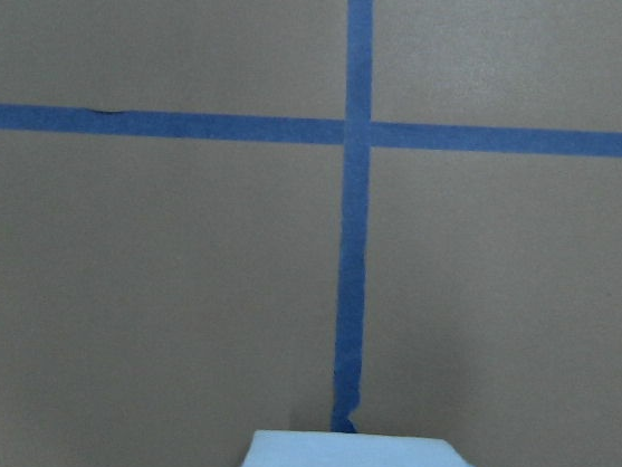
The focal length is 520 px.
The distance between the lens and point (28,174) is 8.9 in.
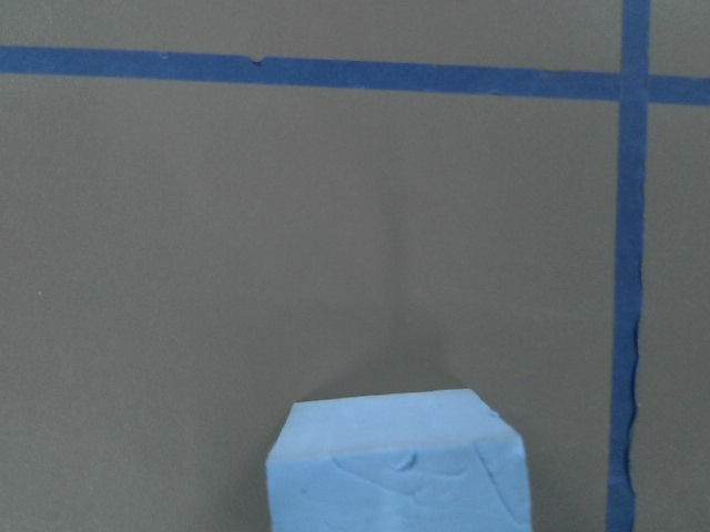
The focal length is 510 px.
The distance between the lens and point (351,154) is 7.1 in.
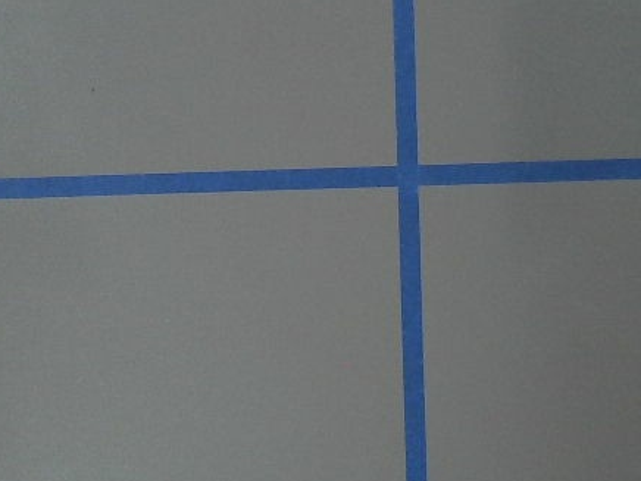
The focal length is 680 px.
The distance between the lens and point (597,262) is 12.8 in.
